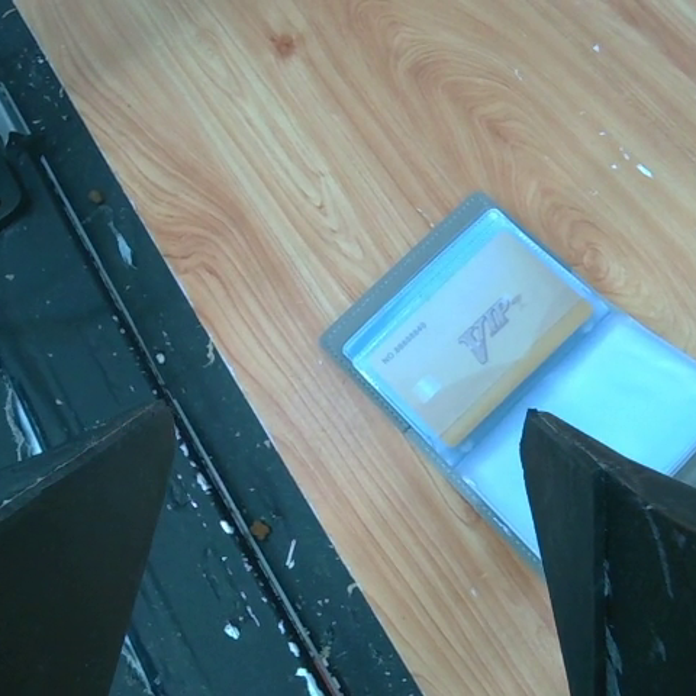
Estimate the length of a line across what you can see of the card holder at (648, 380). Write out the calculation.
True size: about 10.1 cm
Edges: (449, 481), (620, 310)
Apparent size = sqrt((620 - 449)^2 + (481 - 310)^2) = 242 px
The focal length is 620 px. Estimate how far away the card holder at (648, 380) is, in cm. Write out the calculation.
Depth = focal length * true size / apparent size = 620 * 10.1 / 242 = 25.9 cm
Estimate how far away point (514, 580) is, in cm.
25.1
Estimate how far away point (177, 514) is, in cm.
28.3
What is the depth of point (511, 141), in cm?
30.0
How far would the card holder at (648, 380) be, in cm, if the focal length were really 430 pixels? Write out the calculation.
Depth = focal length * true size / apparent size = 430 * 10.1 / 242 = 17.9 cm
